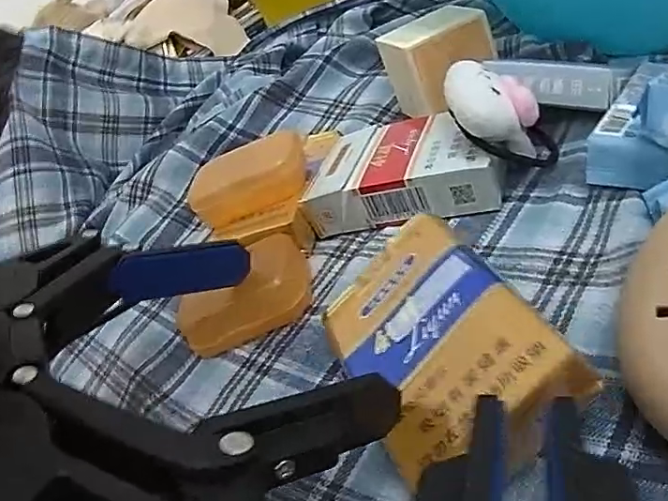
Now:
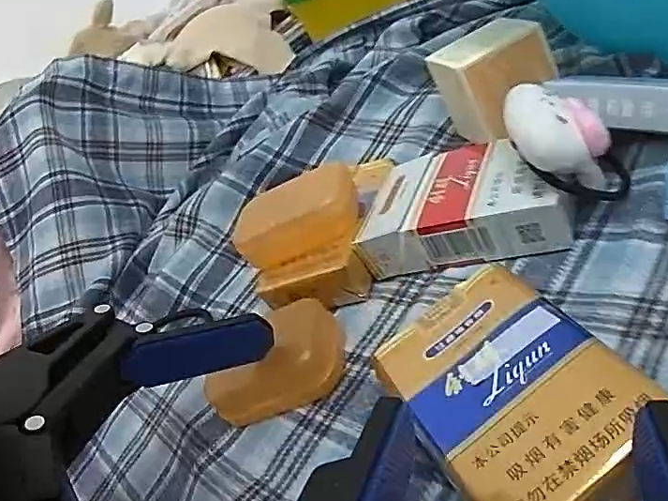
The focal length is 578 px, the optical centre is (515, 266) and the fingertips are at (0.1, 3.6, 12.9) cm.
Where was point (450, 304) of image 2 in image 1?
[382, 259]
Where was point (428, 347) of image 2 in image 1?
[363, 306]
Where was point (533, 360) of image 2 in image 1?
[444, 312]
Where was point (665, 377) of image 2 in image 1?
[580, 318]
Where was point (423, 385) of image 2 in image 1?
[358, 343]
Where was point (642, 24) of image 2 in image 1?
[580, 15]
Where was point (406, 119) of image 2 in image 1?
[353, 98]
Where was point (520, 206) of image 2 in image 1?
[454, 168]
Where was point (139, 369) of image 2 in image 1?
[125, 280]
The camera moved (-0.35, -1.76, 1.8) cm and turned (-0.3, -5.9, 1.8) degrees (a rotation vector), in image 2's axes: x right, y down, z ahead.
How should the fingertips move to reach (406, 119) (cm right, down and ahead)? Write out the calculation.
In image 1: (353, 98)
Lens distortion: too large to triangulate
Estimated depth ≈ 33.9 cm
Right of the camera ≈ -6.7 cm
Down from the camera ≈ -8.9 cm
Offset = (right, down, depth) − fingertips = (-6.7, -8.9, 33.9) − (0.1, 3.6, 12.9) = (-6.8, -12.5, 21.0) cm
Between the fingers? no
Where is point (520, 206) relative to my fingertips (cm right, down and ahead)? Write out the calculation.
In image 1: (454, 168)
Lens distortion: small
With the camera's turn undone = (454, 168) rotated by (0.3, 5.9, -1.8) degrees = (511, 166)
Shift in y = 166 − 206 = -40 px
Pixels from centre = 166 − 266 = -100 px
Depth = (focal length × move down − pixels from centre × move ahead) ÷ shift = (578 × (-1.76) − (-100) × 1.8) ÷ (-40) = (-1017.28 − (-180)) ÷ (-40) = -837.28 ÷ (-40) = 20.9 cm
Right of the camera = (x − centre x) × depth ÷ focal length = (520 − 515) × 20.9 ÷ 578 = 0.2 cm
Down from the camera = (y − centre y) × depth ÷ focal length = (206 − 266) × 20.9 ÷ 578 = -2.2 cm
Offset = (right, down, depth) − fingertips = (0.2, -2.2, 20.9) − (0.1, 3.6, 12.9) = (0.1, -5.8, 8.0) cm
Between the fingers? no
